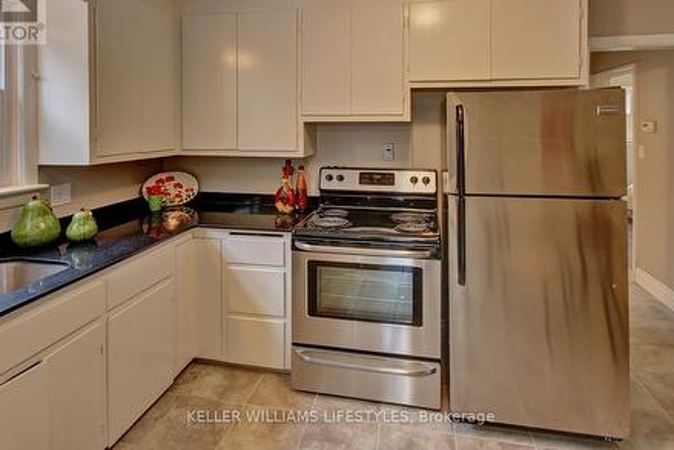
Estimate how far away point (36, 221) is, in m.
2.070
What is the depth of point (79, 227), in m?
2.205
